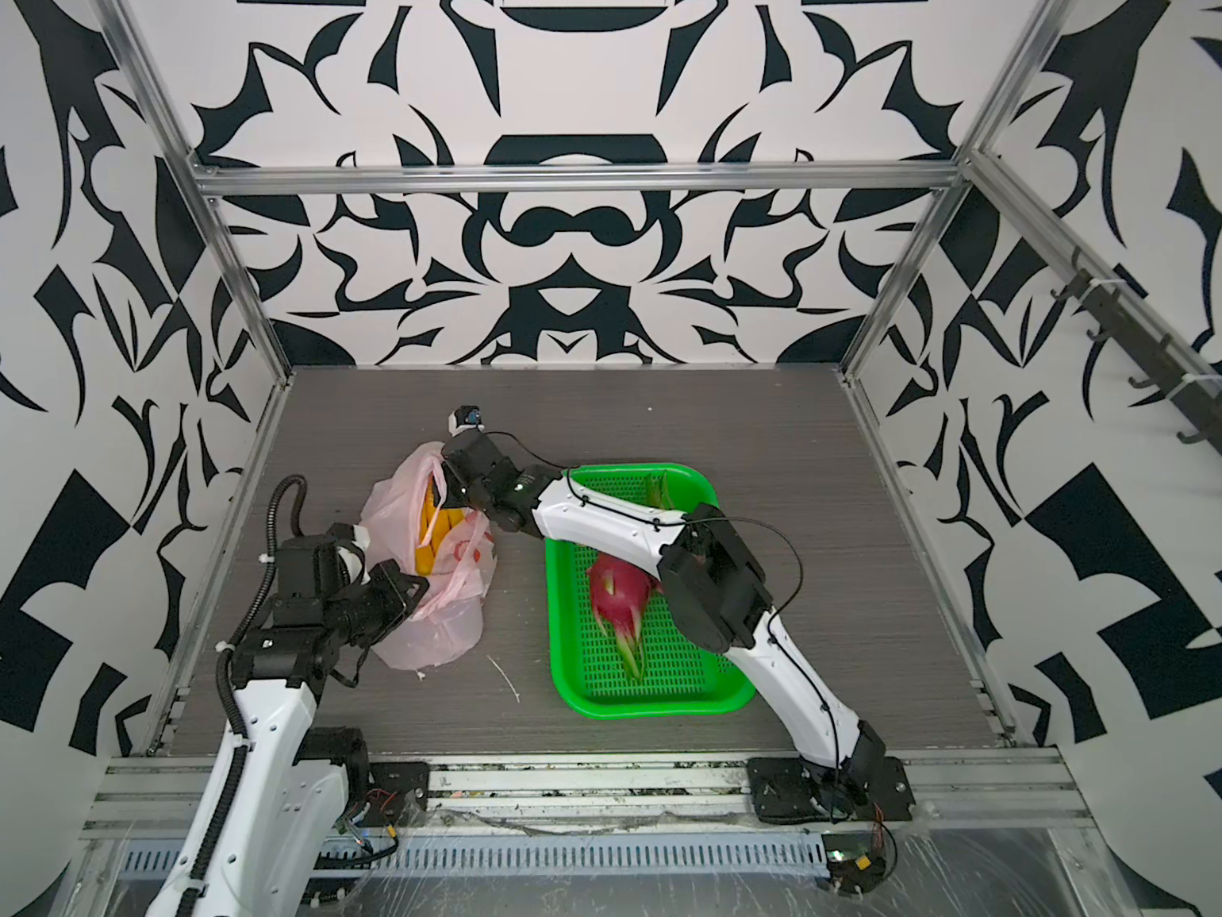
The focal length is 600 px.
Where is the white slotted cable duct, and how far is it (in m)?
(490, 854), 0.717 m
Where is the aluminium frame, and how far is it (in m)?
(1033, 797), 0.762 m
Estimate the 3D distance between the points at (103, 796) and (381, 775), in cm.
35.4
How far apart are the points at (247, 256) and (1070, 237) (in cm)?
124.4
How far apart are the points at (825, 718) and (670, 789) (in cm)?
24.0
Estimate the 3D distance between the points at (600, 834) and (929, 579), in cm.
65.9
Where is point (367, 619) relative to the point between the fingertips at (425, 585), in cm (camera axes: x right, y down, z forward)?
-4.2, 0.6, -12.5
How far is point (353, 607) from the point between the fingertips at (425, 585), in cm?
14.7
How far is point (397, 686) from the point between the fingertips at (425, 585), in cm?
16.8
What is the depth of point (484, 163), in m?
0.958
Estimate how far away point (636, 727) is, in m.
0.802
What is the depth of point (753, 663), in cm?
61.3
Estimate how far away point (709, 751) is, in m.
0.790
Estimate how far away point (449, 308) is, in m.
1.178
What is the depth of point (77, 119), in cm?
74.2
